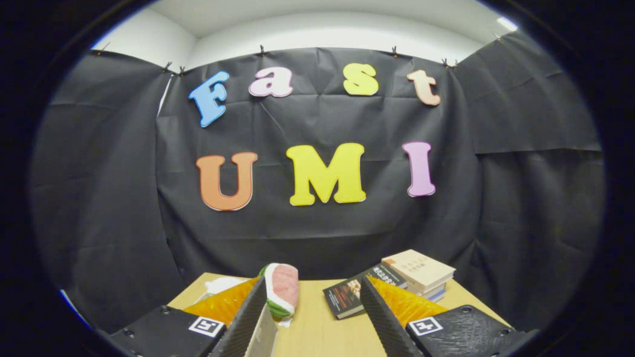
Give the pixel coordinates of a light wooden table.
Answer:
[321, 347]

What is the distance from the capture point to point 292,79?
906 millimetres

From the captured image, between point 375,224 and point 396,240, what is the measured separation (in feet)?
0.534

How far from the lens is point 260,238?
857mm

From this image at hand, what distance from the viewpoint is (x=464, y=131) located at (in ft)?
2.848

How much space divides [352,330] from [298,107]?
3.485 feet

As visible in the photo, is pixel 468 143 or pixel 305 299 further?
pixel 468 143

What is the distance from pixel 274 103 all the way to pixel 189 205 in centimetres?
73.8

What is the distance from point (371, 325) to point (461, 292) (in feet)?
1.238

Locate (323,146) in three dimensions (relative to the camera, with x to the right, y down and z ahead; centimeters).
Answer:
(2.9, -17.1, 88.8)

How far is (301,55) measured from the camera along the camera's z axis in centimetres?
89.4

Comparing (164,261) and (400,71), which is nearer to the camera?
(164,261)

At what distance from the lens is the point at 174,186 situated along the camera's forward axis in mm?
839

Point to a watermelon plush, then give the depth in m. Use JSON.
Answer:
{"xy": [282, 288], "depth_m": 0.518}

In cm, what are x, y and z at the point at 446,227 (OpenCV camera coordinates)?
(70.5, 29.4, 86.3)

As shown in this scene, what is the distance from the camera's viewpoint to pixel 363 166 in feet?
2.907

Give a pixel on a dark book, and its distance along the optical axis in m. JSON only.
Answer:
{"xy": [348, 296], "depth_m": 0.530}

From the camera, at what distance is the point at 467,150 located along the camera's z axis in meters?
0.863

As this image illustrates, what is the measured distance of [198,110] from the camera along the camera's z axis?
911 millimetres
